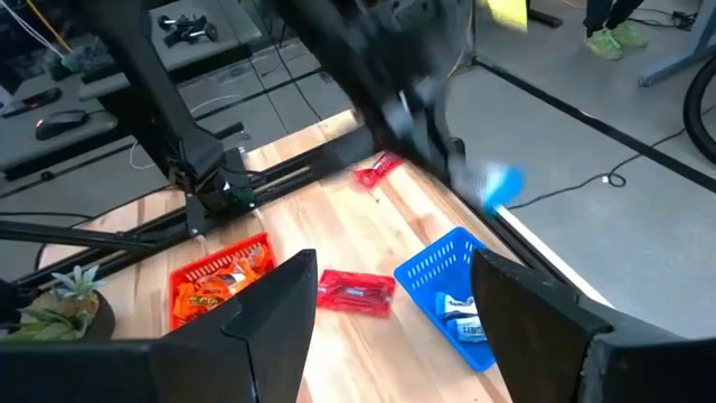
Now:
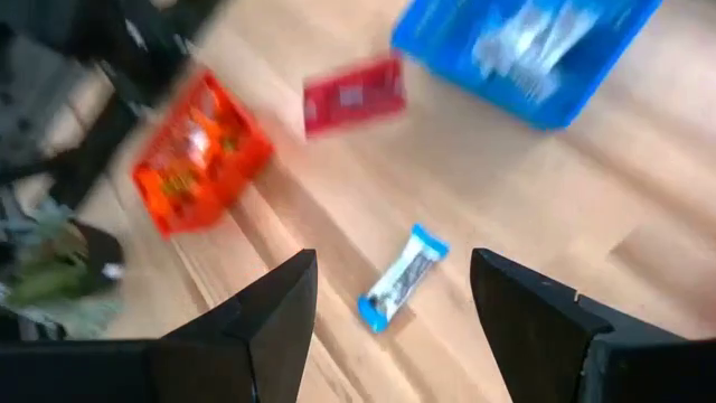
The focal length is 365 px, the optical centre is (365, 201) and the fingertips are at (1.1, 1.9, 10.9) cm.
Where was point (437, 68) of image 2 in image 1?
[416, 302]
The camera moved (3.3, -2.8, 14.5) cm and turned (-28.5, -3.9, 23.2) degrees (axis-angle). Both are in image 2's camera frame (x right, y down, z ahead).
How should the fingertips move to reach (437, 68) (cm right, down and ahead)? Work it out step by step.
Same point in image 1: (416, 302)
Lens distortion: small, but the point shifts too little to triangulate reliably
Depth: about 30.2 cm
Right of the camera = (x - centre x) * depth / focal length = (437 - 365) * 30.2 / 365 = 6.0 cm
Down from the camera = (y - centre y) * depth / focal length = (68 - 201) * 30.2 / 365 = -11.0 cm
Offset = (right, down, depth) - fingertips = (6.0, -11.0, 30.2) - (1.1, 1.9, 10.9) = (4.9, -12.9, 19.3) cm
Is that point where the fingertips would close? no
